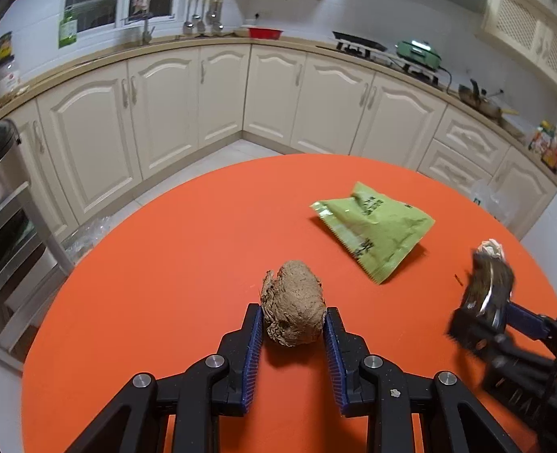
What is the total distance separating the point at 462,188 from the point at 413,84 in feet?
1.85

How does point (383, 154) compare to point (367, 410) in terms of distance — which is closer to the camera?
point (367, 410)

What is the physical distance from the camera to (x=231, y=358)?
3.07 inches

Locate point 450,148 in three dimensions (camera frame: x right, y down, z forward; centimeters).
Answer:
(81.0, -38.9, 96.1)

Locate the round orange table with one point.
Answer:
[162, 251]

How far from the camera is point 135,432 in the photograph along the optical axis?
1.60 inches

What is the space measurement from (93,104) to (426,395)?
114.0 centimetres

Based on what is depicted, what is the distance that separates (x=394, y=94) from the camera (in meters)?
1.01

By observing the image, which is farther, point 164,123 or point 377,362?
point 164,123

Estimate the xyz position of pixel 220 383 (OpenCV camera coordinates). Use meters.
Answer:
(-0.019, 0.049, 0.067)

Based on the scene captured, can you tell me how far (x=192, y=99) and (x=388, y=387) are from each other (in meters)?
1.32

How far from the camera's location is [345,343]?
0.281ft

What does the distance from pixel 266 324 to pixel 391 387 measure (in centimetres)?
7.2

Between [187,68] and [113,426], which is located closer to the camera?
[113,426]

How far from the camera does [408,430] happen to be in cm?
4.1

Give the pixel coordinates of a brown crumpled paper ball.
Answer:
(295,303)

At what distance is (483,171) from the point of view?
0.89 m

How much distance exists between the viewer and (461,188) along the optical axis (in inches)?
39.91

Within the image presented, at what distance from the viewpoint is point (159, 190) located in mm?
1191
